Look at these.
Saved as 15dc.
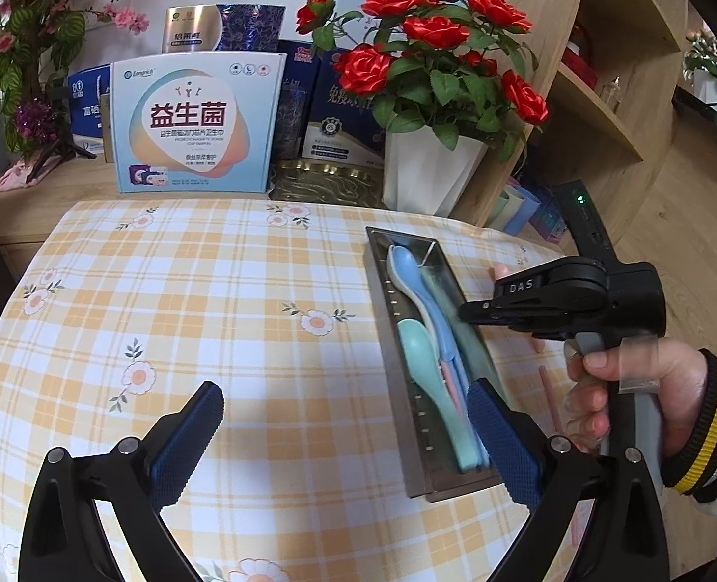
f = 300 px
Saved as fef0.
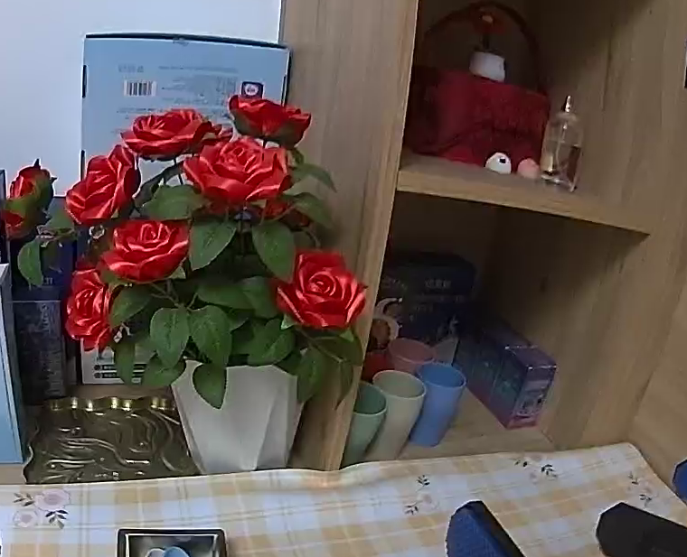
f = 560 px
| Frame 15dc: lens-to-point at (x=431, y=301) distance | 31 centimetres. |
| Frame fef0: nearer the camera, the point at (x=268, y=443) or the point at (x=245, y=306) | The point at (x=245, y=306). |
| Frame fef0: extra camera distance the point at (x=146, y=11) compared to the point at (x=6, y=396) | 17 centimetres. |
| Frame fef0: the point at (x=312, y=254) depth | 47 centimetres. |
